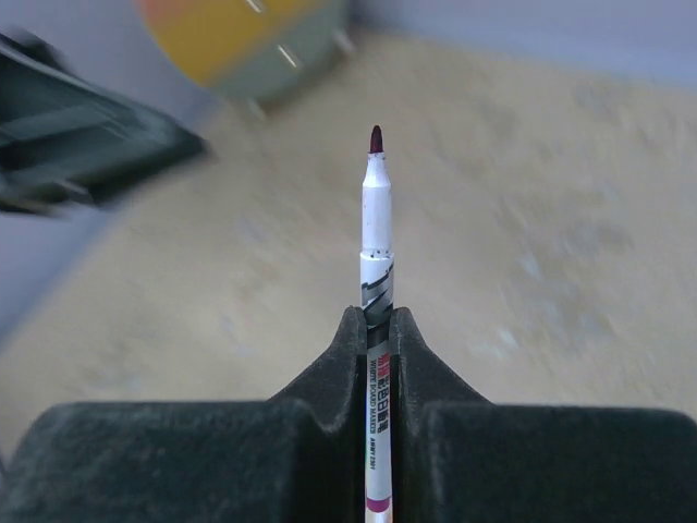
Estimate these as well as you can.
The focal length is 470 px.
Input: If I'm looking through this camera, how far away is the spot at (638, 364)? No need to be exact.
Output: approximately 34 centimetres
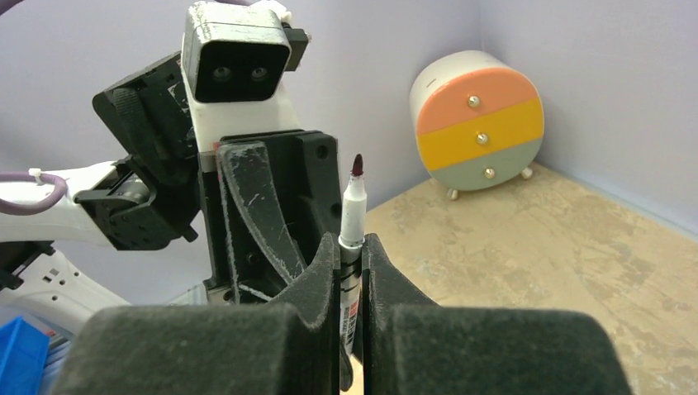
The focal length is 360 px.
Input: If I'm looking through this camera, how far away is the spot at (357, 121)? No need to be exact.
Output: approximately 77 centimetres
